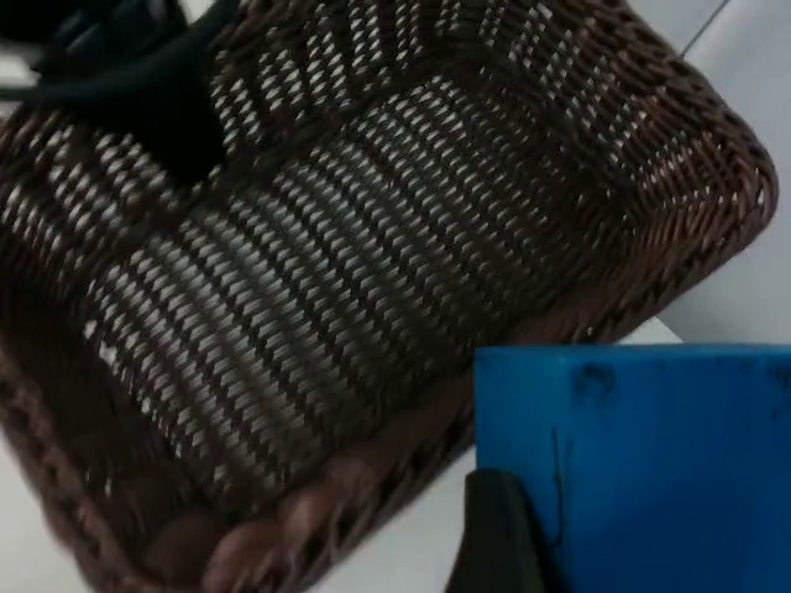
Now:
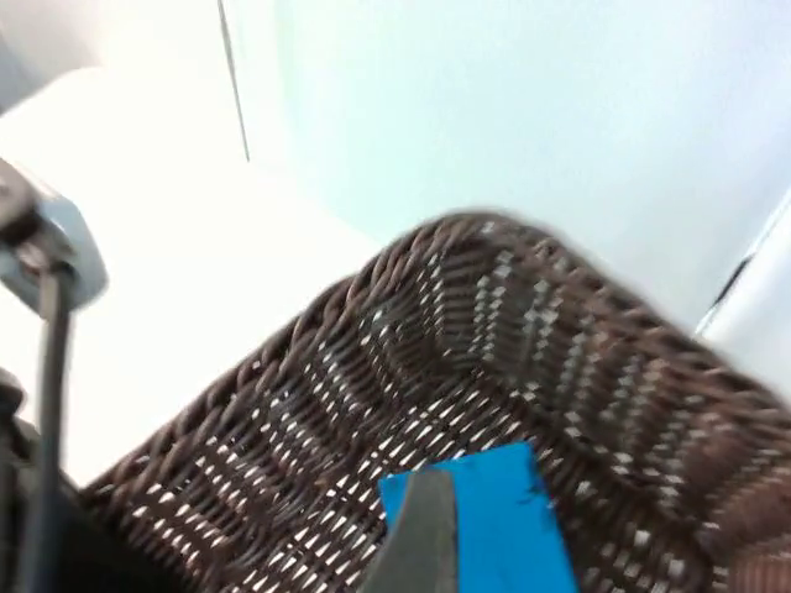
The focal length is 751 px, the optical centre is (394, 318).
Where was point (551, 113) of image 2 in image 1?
out of view
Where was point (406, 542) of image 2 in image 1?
on the gripper
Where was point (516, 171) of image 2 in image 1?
out of view
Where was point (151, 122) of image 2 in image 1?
out of view
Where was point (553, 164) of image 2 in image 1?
out of view
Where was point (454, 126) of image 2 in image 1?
out of view
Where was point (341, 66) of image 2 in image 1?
out of view
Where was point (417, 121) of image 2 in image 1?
out of view
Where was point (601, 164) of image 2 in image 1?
out of view
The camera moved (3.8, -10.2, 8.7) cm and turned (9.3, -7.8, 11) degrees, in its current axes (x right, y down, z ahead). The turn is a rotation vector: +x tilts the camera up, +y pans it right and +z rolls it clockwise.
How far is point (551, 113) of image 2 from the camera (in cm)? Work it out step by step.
Match in image 1: out of view, so can't triangulate
Estimated depth ≈ 41.8 cm
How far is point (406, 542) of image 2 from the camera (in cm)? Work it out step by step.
Match in image 1: it moves with the camera, so can't triangulate
Estimated depth ≈ 9.0 cm
